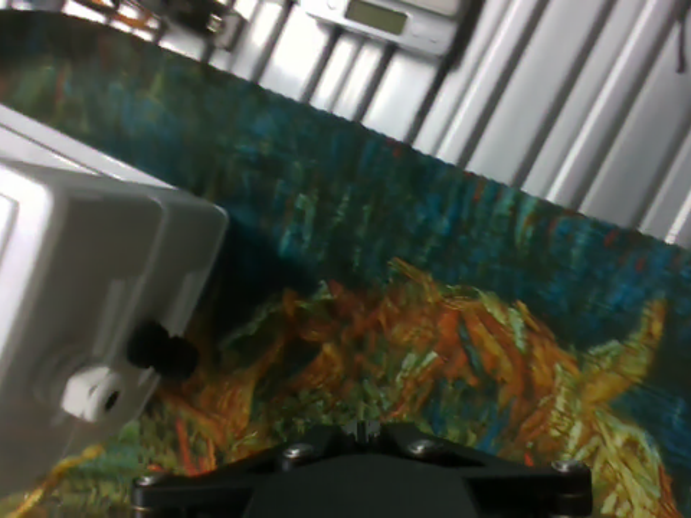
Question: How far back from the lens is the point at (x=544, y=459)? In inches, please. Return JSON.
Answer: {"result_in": 16.8}

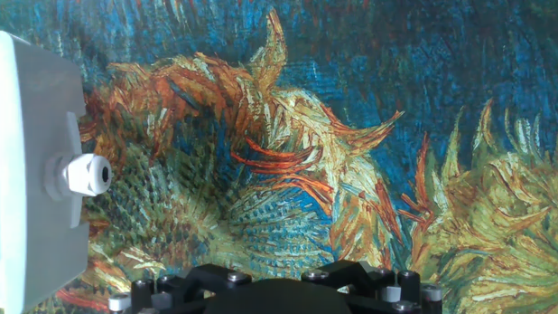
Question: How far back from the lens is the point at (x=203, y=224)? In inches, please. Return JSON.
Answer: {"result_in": 16.6}

